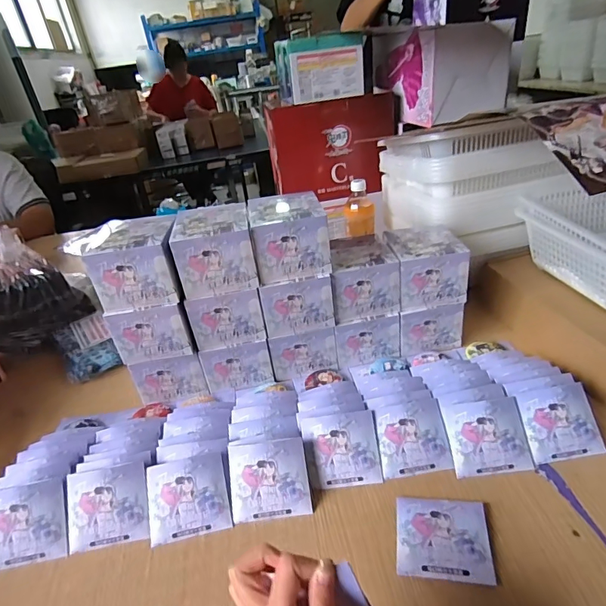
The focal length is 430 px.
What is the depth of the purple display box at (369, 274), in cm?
69.8
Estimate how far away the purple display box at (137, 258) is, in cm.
61.8
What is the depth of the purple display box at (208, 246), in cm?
62.9
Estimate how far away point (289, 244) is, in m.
0.60
